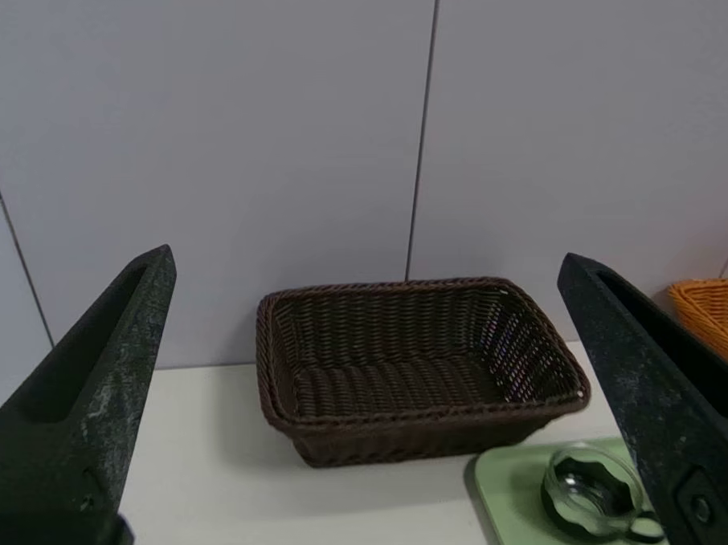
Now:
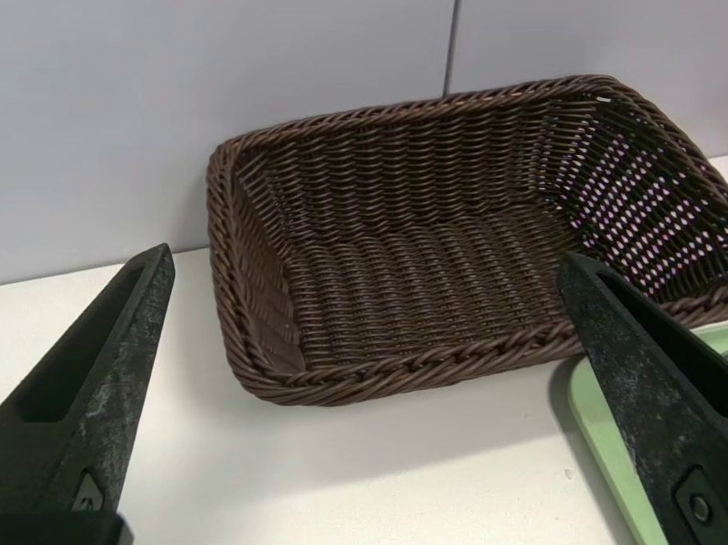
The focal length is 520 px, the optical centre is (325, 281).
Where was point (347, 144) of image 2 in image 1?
[344, 303]
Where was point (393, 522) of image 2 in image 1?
[351, 543]
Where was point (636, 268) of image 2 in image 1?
[525, 398]
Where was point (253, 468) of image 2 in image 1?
[261, 502]
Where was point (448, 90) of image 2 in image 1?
[408, 278]
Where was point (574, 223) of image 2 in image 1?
[491, 370]
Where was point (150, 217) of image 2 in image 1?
[208, 339]
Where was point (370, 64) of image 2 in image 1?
[361, 258]
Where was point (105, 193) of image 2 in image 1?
[187, 318]
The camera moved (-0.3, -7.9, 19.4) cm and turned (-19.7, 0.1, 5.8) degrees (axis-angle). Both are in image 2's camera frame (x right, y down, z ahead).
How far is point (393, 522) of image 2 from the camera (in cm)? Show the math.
In image 1: (351, 543)
Lens distortion: small
Corrected for the turn = (351, 543) rotated by (19.7, -0.1, -5.8) degrees = (363, 342)
Parallax in y = 342 - 522 = -180 px
Pixels from centre = 342 - 281 = 61 px
Depth = (focal length * move down - pixels from centre * move ahead) / parallax = (520 * (-7.9) - 61 * 19.4) / (-180) = (-4108 - 1183.4) / (-180) = -5291.4 / (-180) = 29.4 cm
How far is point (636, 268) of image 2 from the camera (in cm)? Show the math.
In image 1: (525, 398)
Lens distortion: small
Corrected for the turn = (525, 398) rotated by (19.7, -0.1, -5.8) degrees = (523, 197)
Parallax in x = 523 - 636 = -113 px
Pixels from centre = 523 - 325 = 198 px
Depth = (focal length * move right - pixels from centre * move ahead) / parallax = (520 * (-0.3) - 198 * 19.4) / (-113) = (-156 - 3841.2) / (-113) = -3997.2 / (-113) = 35.4 cm
